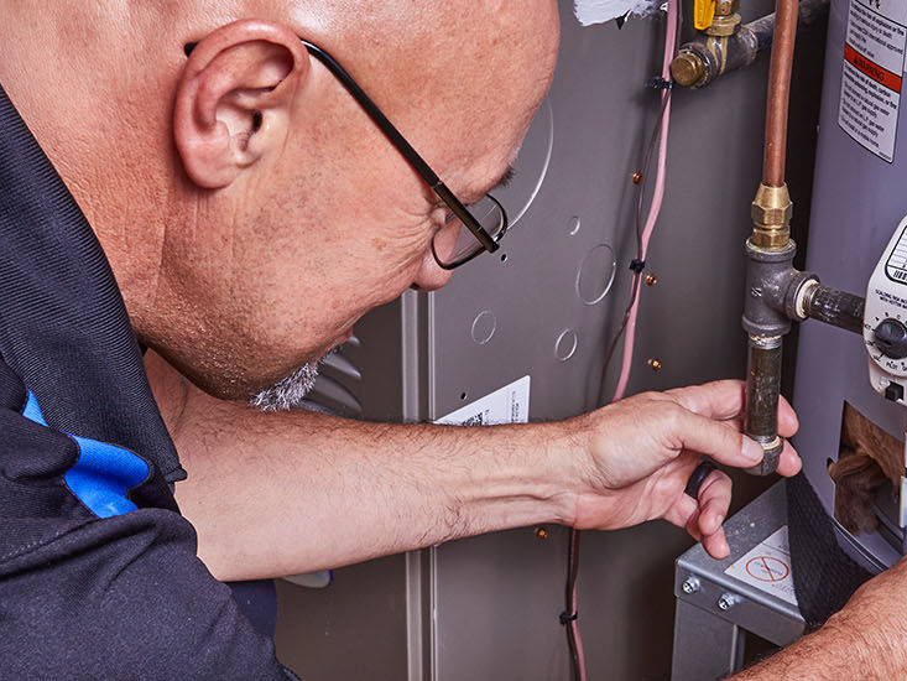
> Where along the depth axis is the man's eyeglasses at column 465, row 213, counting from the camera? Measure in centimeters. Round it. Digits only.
90
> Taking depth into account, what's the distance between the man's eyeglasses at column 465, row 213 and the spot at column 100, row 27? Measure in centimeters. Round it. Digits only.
20
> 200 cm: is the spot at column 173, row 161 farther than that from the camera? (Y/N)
N
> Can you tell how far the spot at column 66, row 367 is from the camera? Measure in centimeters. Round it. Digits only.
83
